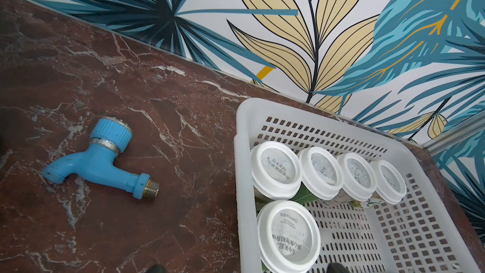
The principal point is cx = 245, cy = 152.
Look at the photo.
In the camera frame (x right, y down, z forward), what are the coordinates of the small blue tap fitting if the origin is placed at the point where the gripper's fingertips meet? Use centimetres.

-16.5, -4.1, 12.5

